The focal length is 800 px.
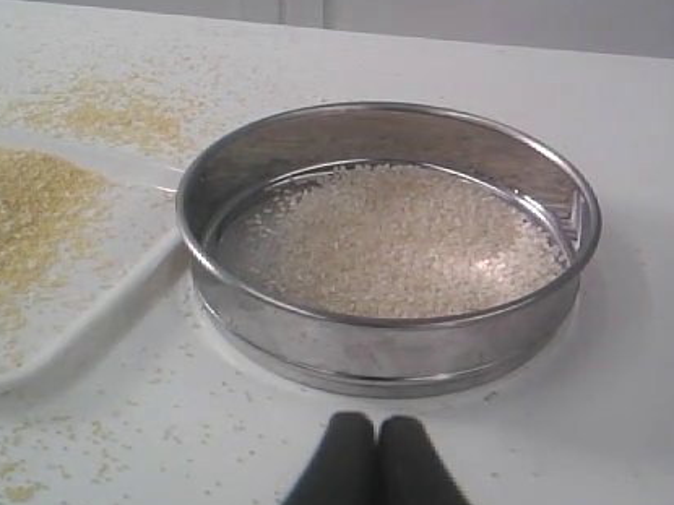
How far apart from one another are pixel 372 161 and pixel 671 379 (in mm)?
232

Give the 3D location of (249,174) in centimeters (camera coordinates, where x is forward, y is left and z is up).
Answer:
(48.0, 5.2, 4.6)

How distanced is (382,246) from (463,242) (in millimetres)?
47

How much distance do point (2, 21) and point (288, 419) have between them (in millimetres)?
556

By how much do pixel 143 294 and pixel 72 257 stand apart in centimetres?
5.1

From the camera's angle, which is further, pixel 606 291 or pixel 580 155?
pixel 580 155

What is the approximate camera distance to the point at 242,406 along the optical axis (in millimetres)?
356

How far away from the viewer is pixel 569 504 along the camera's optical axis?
0.311m

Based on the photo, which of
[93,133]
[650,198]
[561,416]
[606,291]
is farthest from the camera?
[93,133]

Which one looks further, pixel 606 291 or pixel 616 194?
pixel 616 194

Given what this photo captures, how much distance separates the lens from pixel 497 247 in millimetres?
451

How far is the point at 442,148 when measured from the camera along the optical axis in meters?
0.499

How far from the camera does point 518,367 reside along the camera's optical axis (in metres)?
0.373

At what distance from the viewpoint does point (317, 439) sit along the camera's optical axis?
339 millimetres

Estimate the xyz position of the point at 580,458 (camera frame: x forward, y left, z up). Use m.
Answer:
(0.329, -0.101, -0.086)

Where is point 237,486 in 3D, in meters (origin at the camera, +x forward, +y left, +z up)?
(0.321, 0.039, -0.093)

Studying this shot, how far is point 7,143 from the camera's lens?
21.47 inches

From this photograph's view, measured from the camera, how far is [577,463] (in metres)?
0.327

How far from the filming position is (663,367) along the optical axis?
372mm

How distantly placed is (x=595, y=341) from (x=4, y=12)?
0.630m

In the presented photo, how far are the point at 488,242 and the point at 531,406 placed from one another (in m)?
0.127

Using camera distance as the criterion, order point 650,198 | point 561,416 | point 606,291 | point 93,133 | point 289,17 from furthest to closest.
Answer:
point 289,17, point 93,133, point 650,198, point 606,291, point 561,416

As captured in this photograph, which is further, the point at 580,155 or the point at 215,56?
the point at 215,56
